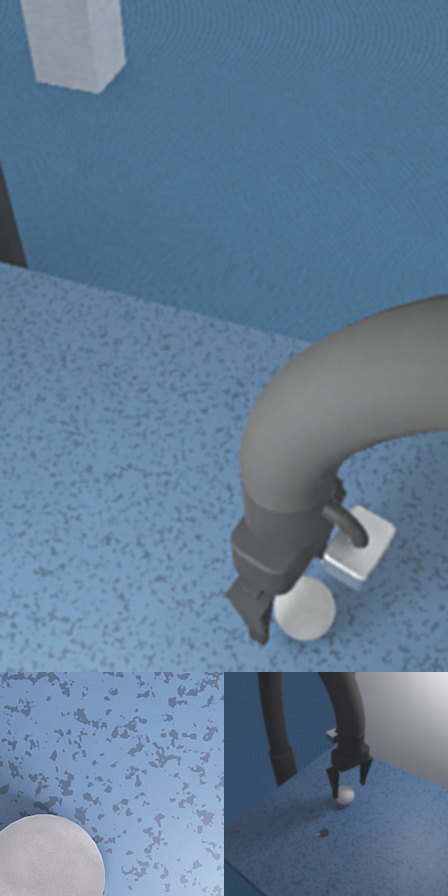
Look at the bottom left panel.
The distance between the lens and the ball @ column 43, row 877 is 14.5 centimetres.
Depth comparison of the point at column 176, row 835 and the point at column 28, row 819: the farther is the point at column 176, row 835.
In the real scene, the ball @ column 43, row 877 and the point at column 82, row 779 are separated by 7.2 centimetres, point to point.
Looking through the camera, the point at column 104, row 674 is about 20.8 centimetres away.
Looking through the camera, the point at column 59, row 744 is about 20.4 centimetres away.
